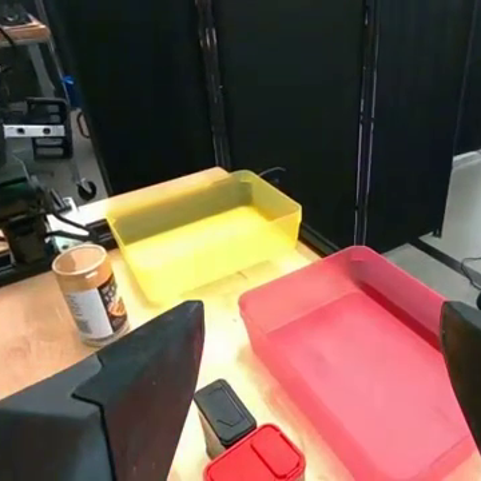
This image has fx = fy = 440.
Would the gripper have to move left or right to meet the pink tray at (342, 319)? right
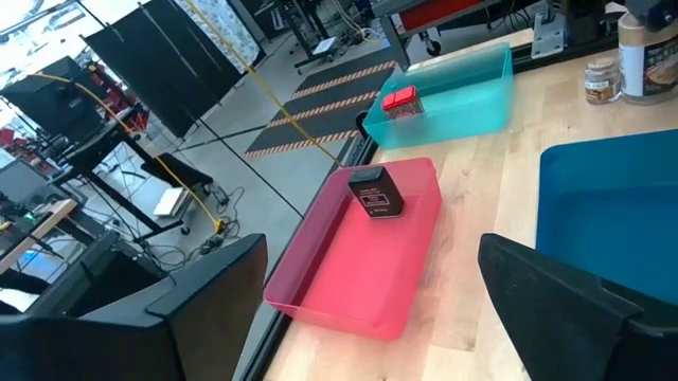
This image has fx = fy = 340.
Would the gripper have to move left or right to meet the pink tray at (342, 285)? left
